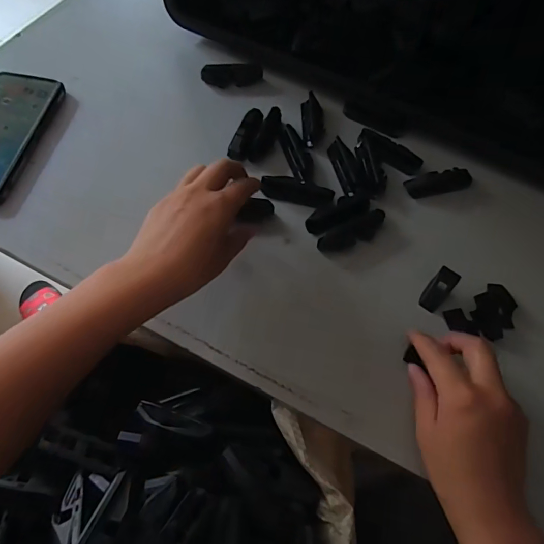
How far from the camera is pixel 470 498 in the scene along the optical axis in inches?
10.64

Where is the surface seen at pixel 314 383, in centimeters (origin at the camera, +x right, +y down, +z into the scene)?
(3.4, 8.9, 33.6)

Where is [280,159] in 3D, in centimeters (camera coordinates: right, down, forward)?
(0.9, -12.3, 43.8)

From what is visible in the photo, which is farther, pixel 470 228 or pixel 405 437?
pixel 470 228

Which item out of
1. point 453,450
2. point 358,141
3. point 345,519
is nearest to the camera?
point 453,450

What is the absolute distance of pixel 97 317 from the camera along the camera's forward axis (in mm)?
249

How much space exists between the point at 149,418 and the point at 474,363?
0.842 feet

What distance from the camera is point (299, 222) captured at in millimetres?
399

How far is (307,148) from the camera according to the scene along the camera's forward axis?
0.44 meters

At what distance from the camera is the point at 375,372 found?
338 millimetres

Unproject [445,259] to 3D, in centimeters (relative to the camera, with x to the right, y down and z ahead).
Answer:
(16.7, -1.3, 40.4)

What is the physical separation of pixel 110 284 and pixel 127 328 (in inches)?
1.23

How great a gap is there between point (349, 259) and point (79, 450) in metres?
0.28

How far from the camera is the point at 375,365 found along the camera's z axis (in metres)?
0.34

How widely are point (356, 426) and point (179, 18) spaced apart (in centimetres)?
50.0

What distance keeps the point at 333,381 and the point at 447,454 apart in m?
0.09

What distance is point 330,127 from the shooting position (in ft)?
1.50

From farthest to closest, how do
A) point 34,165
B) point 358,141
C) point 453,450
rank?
point 358,141 → point 34,165 → point 453,450

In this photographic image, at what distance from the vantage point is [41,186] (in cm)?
39.7

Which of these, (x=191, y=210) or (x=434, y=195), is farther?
(x=434, y=195)

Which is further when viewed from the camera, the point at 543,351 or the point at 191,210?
the point at 543,351

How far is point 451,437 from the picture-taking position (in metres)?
0.28

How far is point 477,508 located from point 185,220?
0.26 m
